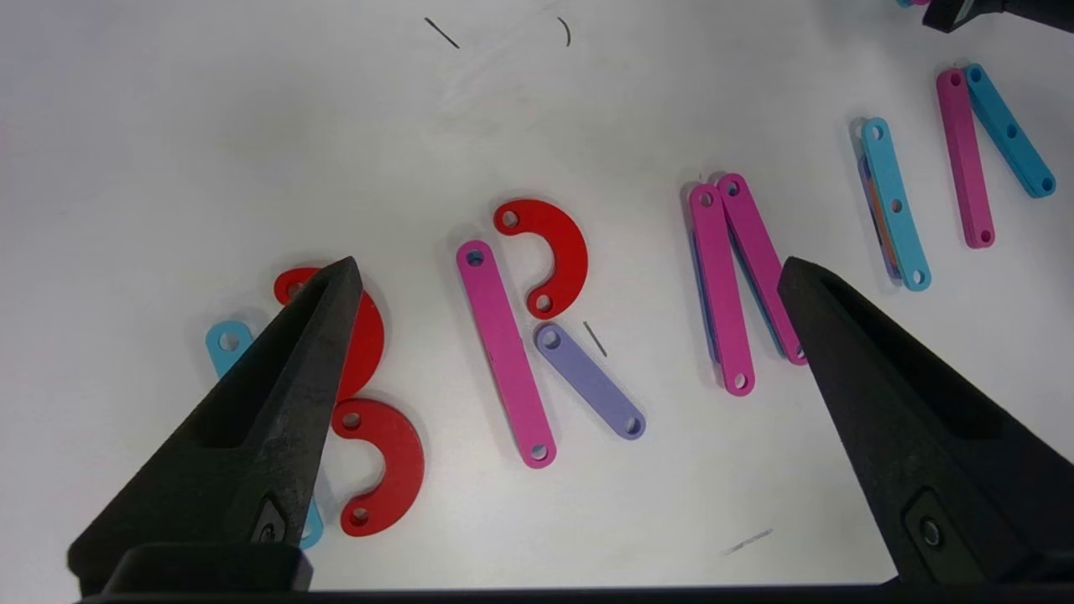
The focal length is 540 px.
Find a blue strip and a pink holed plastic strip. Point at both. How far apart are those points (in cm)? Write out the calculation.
Blue strip: at (1030, 170), depth ≈ 39.3 cm
Pink holed plastic strip: at (520, 397), depth ≈ 29.8 cm
Difference across the image ≈ 40.0 cm
Depth difference = 39.3 - 29.8 = 9.5 cm
Distance = √(difference across the image² + depth difference²) = √(40.0² + 9.5²) = 41.1 cm
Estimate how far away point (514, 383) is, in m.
0.297
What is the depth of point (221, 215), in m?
0.271
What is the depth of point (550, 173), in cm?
31.1
